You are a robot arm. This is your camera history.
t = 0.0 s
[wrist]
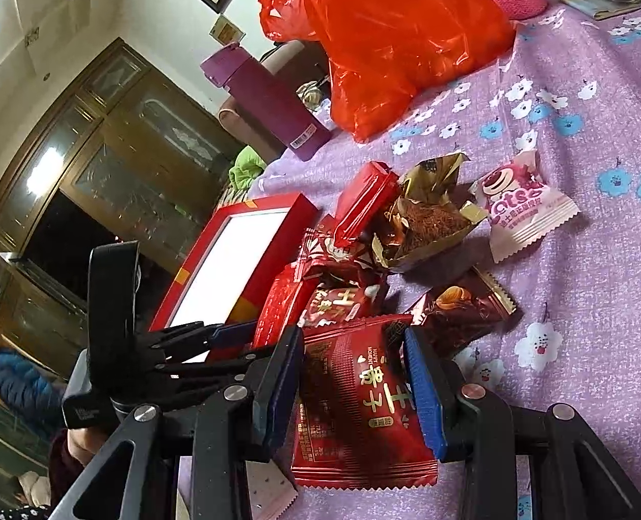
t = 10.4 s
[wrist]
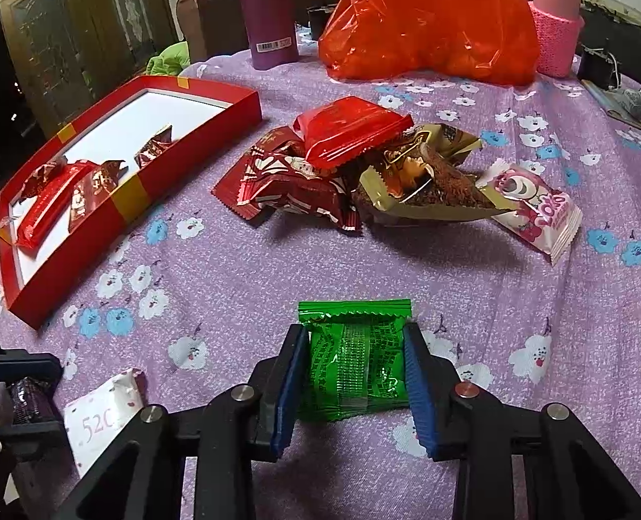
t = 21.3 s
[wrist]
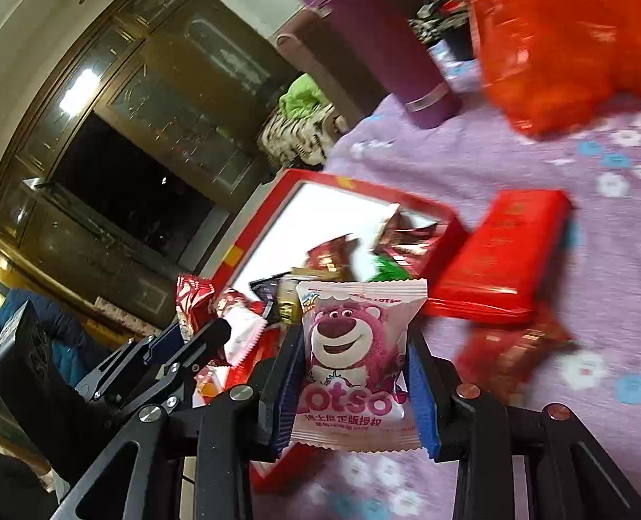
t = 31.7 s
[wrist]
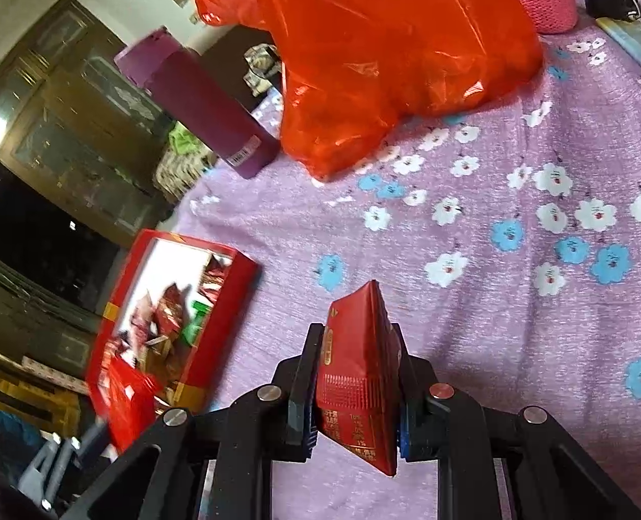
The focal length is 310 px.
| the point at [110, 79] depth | 85.6 inches |
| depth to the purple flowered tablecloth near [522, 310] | 5.3 inches |
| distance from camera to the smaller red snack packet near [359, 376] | 2.9 inches |
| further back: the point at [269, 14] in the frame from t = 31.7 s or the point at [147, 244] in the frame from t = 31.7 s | the point at [147, 244] in the frame from t = 31.7 s |
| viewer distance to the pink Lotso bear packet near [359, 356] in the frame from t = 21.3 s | 4.0 inches |
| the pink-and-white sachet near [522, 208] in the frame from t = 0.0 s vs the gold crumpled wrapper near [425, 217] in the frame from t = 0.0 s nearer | the pink-and-white sachet |
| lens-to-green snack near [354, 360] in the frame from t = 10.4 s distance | 4.3 inches |
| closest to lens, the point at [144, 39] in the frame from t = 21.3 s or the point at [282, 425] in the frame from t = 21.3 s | the point at [282, 425] in the frame from t = 21.3 s |
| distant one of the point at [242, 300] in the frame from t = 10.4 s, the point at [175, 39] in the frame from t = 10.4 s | the point at [175, 39] in the frame from t = 10.4 s |
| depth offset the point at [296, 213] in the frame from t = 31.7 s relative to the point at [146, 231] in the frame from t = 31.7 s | -5.6 inches |
